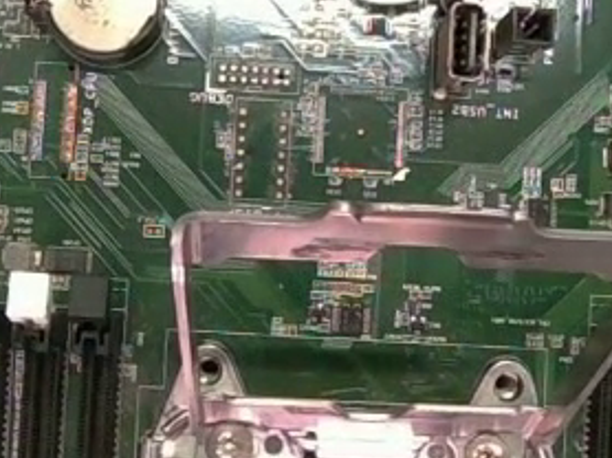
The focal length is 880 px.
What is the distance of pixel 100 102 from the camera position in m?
0.162

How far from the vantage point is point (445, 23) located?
15.6cm

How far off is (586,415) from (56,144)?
0.111m

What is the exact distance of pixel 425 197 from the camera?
0.166m

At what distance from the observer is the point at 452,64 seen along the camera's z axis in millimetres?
157

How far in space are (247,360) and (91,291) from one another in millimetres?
33

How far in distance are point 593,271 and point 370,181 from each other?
0.046m

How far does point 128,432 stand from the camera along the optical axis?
15.8 cm

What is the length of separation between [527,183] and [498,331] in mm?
28

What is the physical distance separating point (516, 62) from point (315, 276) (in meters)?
0.056

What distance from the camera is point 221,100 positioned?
164mm

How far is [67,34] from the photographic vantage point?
15.7cm

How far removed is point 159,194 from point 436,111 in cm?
5.4

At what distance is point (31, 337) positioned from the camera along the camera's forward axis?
15.5 centimetres

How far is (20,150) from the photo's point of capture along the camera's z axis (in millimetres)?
161

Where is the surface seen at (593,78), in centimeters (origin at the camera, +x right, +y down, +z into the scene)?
(5.5, -2.9, 16.8)

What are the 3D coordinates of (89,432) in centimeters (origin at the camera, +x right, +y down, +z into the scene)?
(-3.9, 3.7, 15.7)

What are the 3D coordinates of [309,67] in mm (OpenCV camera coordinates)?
(1, -30, 165)
